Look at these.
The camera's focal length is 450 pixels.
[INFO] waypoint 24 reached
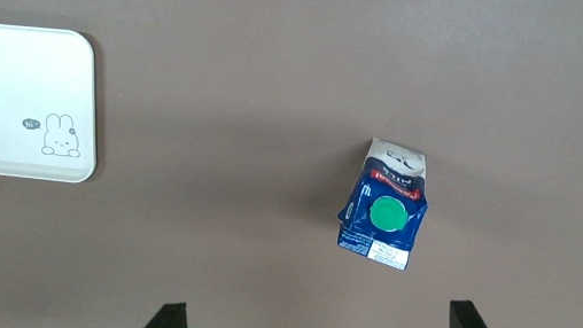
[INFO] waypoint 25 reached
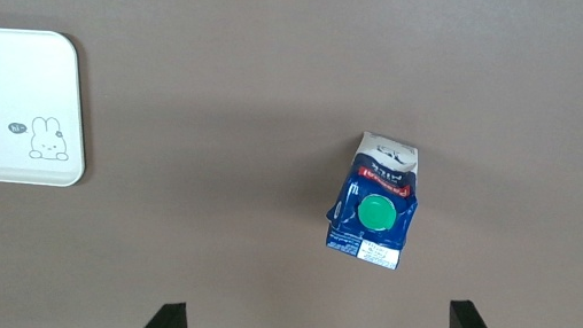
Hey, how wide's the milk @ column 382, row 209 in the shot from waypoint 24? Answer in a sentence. A grasp on the milk @ column 382, row 209 in the shot from waypoint 24 requires a jaw opening of about 7.2 cm.
